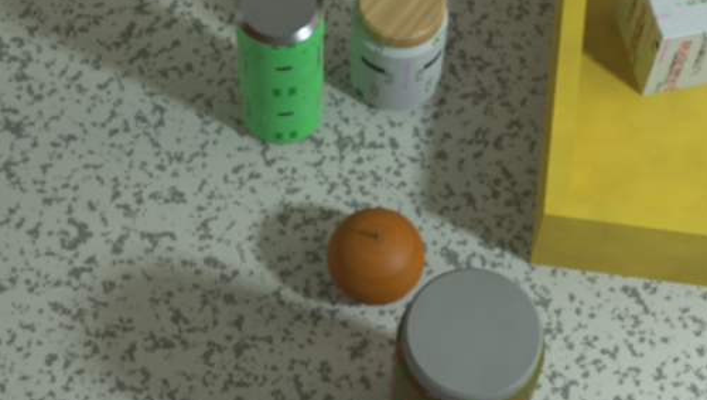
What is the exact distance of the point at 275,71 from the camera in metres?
1.029

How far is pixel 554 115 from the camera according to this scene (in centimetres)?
104.8

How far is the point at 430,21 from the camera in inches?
41.40

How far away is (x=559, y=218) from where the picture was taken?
3.354 feet

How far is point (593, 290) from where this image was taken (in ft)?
3.544

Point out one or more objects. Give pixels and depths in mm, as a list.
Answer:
- jar (463, 375): 891 mm

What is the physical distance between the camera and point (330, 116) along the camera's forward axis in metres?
1.130
